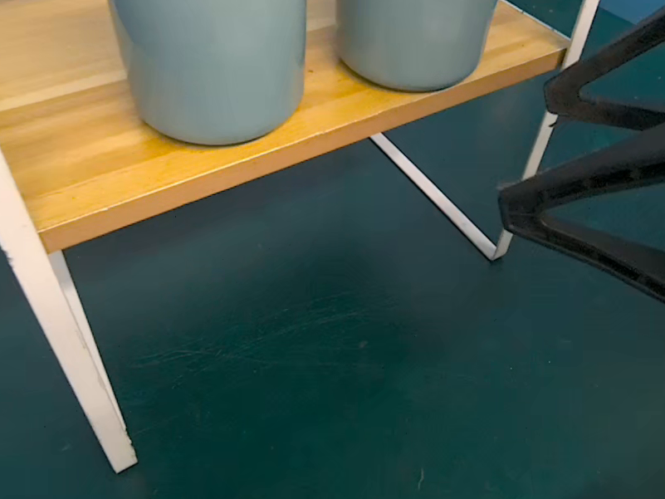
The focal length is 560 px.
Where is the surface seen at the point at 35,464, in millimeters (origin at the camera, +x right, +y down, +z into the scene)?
(-156, 104, 301)

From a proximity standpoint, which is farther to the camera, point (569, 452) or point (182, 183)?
point (569, 452)

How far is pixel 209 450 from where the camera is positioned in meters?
0.311

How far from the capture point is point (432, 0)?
218mm

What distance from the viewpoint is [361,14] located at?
0.233m

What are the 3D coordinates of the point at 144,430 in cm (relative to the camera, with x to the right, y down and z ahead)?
(-10.4, 9.2, 31.6)

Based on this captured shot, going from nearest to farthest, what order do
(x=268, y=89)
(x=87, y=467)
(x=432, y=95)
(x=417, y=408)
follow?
(x=268, y=89) → (x=432, y=95) → (x=87, y=467) → (x=417, y=408)

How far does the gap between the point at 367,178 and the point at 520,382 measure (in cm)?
18.8

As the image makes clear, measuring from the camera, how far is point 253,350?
34.9 cm

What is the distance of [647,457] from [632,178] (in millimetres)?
231

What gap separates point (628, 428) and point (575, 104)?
0.195 metres

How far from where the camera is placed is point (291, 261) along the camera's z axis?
0.394m

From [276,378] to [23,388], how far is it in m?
0.144

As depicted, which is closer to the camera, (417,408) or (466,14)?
(466,14)

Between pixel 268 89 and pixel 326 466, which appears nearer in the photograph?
pixel 268 89

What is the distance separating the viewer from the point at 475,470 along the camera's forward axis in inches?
12.26

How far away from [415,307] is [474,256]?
0.211 ft

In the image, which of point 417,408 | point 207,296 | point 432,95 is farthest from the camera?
point 207,296

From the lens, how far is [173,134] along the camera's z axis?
0.218 metres

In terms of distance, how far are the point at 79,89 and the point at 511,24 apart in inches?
8.83

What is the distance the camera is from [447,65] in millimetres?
242

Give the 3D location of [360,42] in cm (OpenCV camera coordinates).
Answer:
(1.2, -8.6, 24.2)

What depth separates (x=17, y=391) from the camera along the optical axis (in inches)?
12.81
